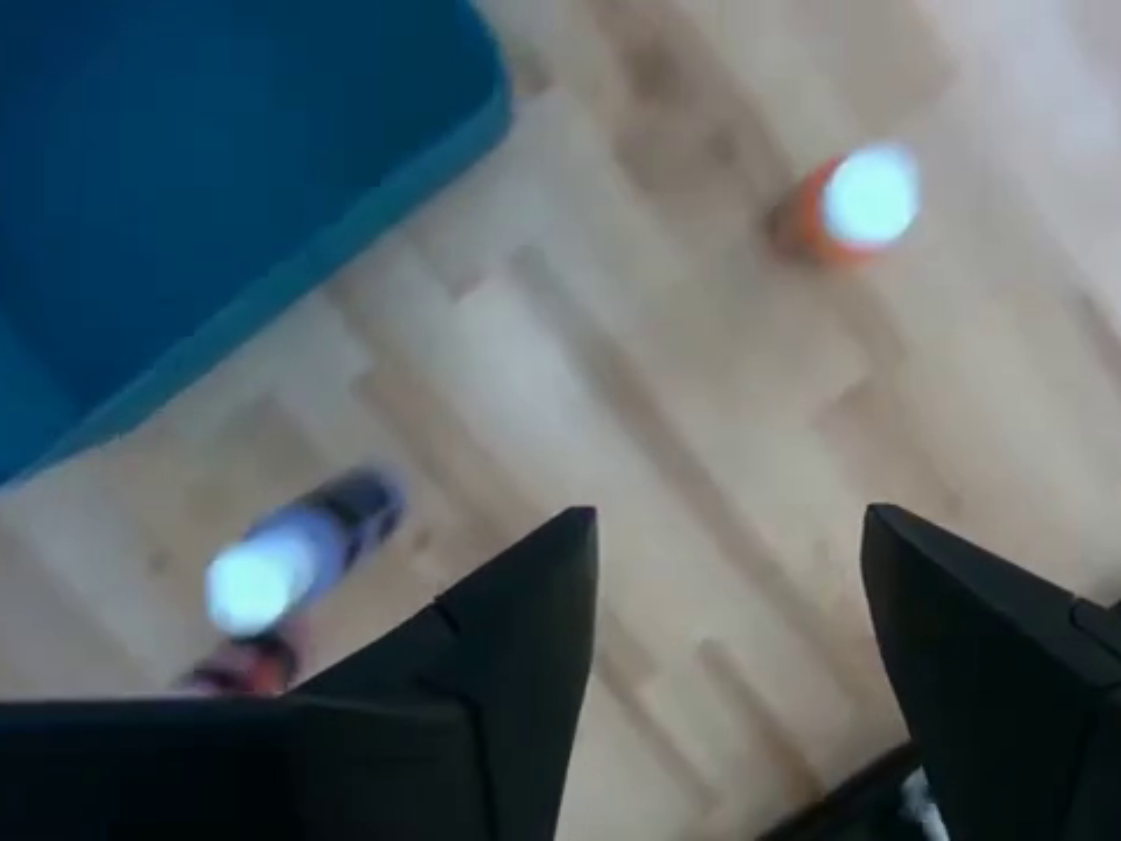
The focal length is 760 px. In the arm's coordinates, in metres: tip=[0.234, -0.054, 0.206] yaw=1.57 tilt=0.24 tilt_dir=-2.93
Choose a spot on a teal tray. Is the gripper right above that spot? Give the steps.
Teal tray: pixel (145, 188)
Spot straight below the gripper: (726, 394)
Gap right in the image ≈ -0.241 m
Gap up in the image ≈ 0.087 m
Image right, in the arm's axes = (cos(yaw), sin(yaw)) = (cos(1.57), sin(1.57)) = (0.001, 1.000)
Image up, in the arm's axes = (-sin(yaw), cos(yaw)) = (-1.000, 0.001)
Move = gap right × image right + gap up × image up = -0.241 × (0.001, 1.000) + 0.087 × (-1.000, 0.001) = (-0.087, -0.241) m
New position = tip + move = (0.234, -0.054) + (-0.087, -0.241) = (0.147, -0.295) m
Distance to move = √((-0.087)² + (-0.241)²) = 0.256 m
Lined up (within 0.02 m)? 0.256 ≥ 0.02, so no
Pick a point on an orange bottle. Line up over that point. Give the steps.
Orange bottle: pixel (848, 206)
Spot straight below the gripper: (726, 394)
Gap right in the image ≈ 0.033 m
Gap up in the image ≈ 0.064 m
Image right, in the arm's axes = (cos(yaw), sin(yaw)) = (cos(1.57), sin(1.57)) = (0.001, 1.000)
Image up, in the arm's axes = (-sin(yaw), cos(yaw)) = (-1.000, 0.001)
Move = gap right × image right + gap up × image up = 0.033 × (0.001, 1.000) + 0.064 × (-1.000, 0.001) = (-0.064, 0.033) m
New position = tip + move = (0.234, -0.054) + (-0.064, 0.033) = (0.170, -0.021) m
Distance to move = √((-0.064)² + 0.033²) = 0.072 m
Lined up to begin with (within 0.02 m)? 0.072 ≥ 0.02, so no
